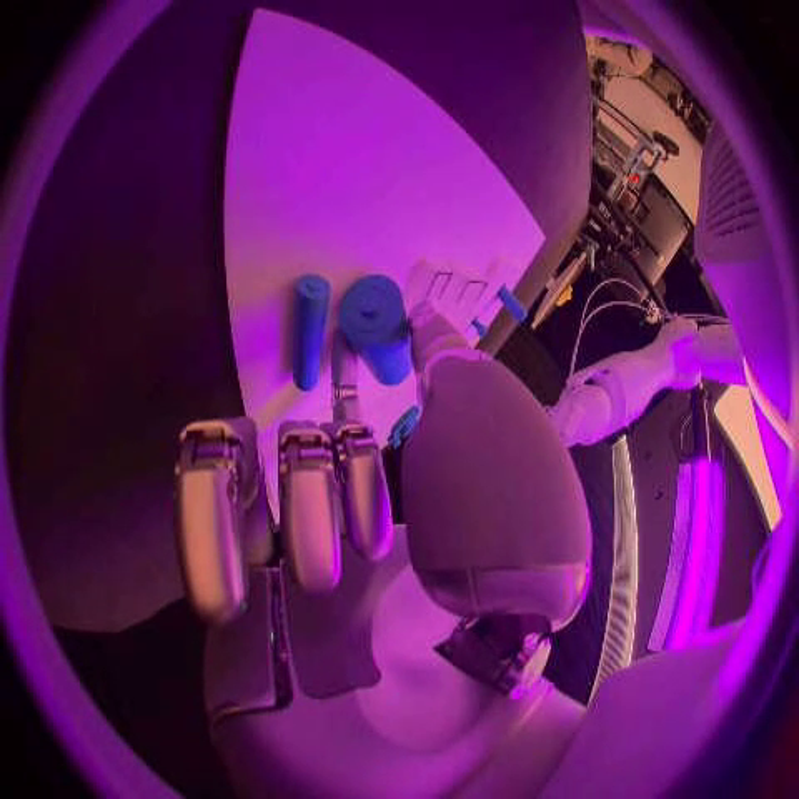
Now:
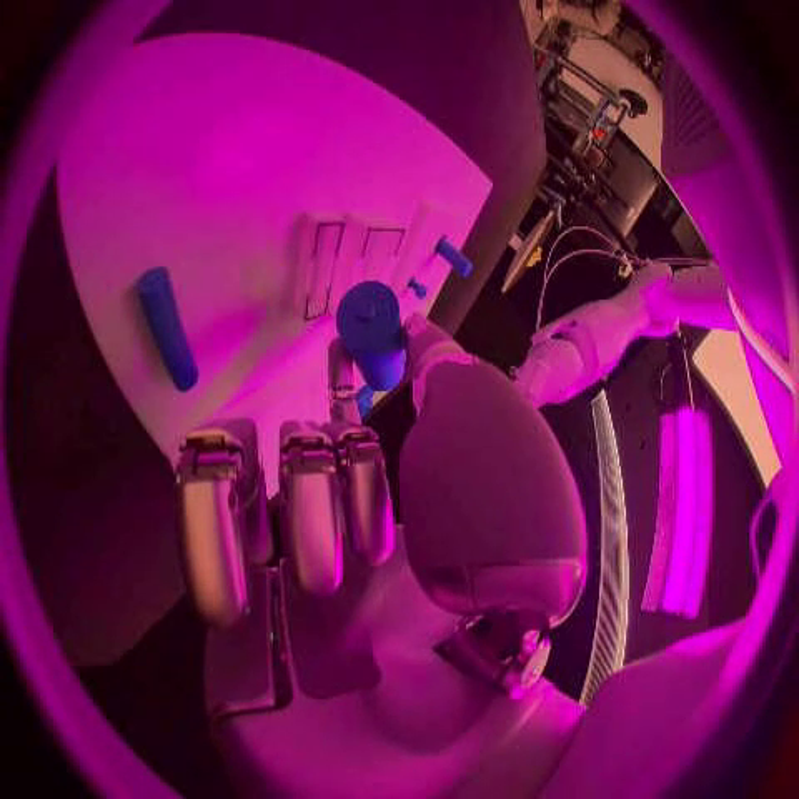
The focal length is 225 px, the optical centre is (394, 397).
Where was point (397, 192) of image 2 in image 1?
[482, 248]
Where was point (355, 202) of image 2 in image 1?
[455, 254]
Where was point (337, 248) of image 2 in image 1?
[442, 293]
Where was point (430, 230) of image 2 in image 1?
[496, 281]
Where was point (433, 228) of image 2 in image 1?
[498, 279]
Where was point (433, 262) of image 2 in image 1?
[492, 305]
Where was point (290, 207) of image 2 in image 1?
[415, 252]
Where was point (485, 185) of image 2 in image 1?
[538, 237]
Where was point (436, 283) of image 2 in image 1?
[489, 321]
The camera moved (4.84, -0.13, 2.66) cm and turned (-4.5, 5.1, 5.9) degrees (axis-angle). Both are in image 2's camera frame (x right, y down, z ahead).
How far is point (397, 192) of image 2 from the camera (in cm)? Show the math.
Match in image 1: (482, 248)
Lens distortion: too large to triangulate
Depth by eye ≈ 14.3 cm
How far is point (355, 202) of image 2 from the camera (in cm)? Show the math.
Match in image 1: (455, 254)
Lens distortion: too large to triangulate
Depth by eye ≈ 12.3 cm
